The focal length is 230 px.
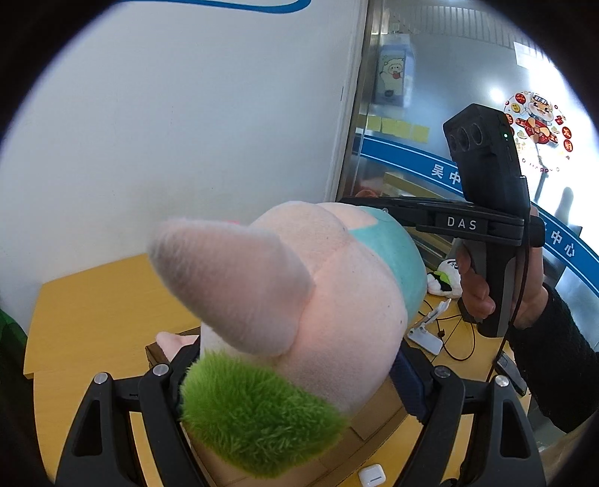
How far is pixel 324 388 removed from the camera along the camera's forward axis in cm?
6.7

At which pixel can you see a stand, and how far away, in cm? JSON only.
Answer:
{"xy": [427, 333], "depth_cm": 51.4}

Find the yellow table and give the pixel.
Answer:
(93,299)

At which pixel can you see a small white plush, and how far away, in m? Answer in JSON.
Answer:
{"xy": [445, 281], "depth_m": 0.636}

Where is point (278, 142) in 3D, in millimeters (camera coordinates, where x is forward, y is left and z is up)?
(730, 77, 398)

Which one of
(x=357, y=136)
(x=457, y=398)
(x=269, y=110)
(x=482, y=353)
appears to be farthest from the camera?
(x=357, y=136)

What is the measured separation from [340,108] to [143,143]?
2.476 ft

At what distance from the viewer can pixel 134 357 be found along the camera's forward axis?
0.364 m

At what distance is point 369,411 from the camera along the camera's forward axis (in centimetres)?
35.4

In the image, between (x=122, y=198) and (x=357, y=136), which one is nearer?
(x=122, y=198)

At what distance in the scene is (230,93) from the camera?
0.531 metres

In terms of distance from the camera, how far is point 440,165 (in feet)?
2.209

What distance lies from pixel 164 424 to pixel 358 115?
3.415 ft

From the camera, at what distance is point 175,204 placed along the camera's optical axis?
0.632 metres

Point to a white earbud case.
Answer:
(371, 477)

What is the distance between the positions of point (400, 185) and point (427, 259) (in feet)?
1.052

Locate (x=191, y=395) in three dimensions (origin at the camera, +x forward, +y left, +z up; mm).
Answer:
(64, 39, -50)

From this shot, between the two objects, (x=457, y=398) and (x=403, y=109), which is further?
(x=403, y=109)

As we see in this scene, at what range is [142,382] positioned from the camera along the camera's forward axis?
2.50 inches

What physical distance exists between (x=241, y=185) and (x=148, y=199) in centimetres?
32.3

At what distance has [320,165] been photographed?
2.988 ft
